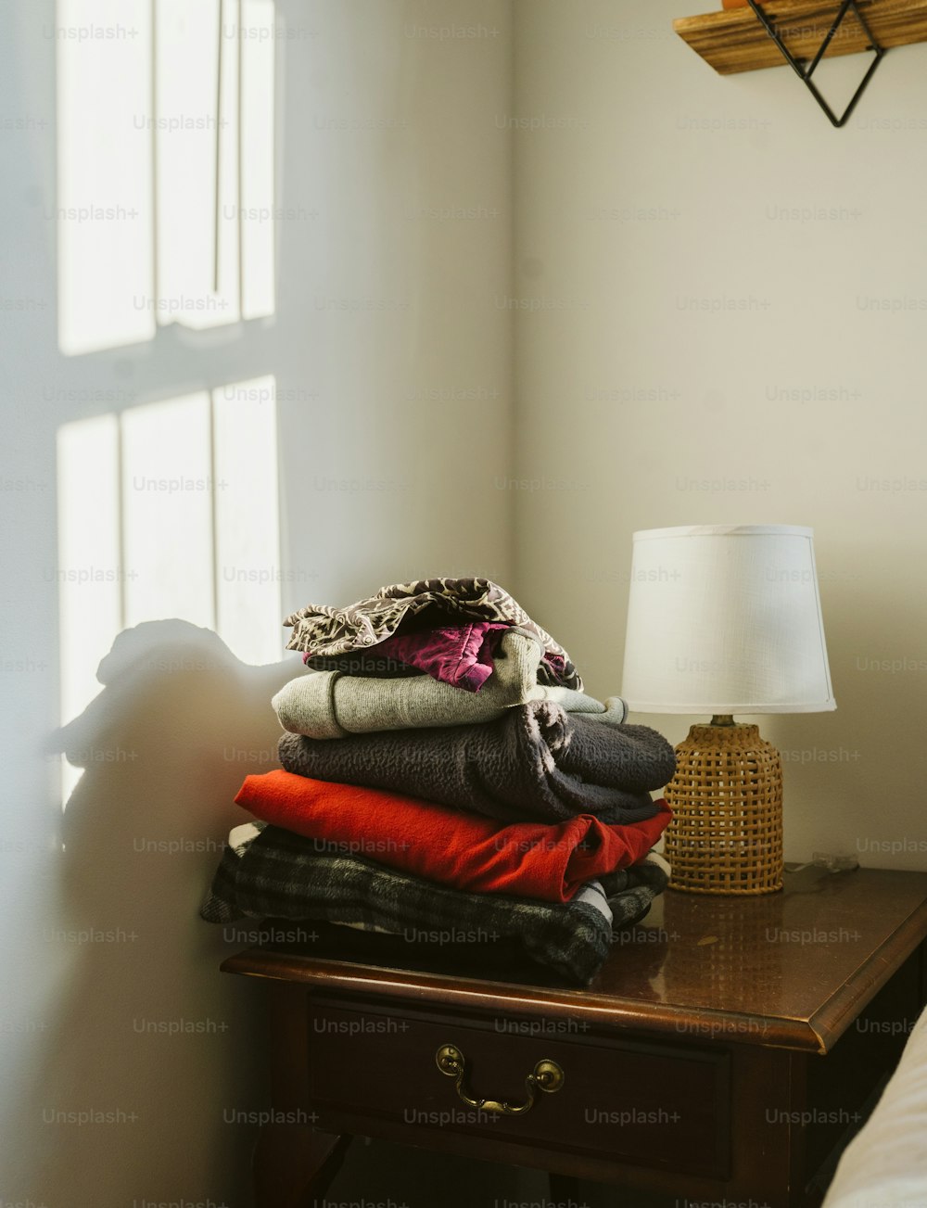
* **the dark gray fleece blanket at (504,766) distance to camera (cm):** 153.2
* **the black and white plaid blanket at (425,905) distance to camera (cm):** 155.4
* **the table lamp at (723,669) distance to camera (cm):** 180.8
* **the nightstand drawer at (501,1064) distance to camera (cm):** 154.4
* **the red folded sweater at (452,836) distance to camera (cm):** 155.9
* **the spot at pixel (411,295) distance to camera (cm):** 201.8
